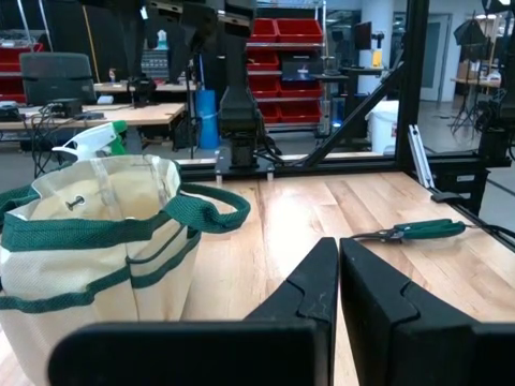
I need the approach-axis distance from the fingertips to the bag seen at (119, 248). Roughly is fine. -> approx. 4 inches
The bag sits on which side of the fingers, left or right? -> left
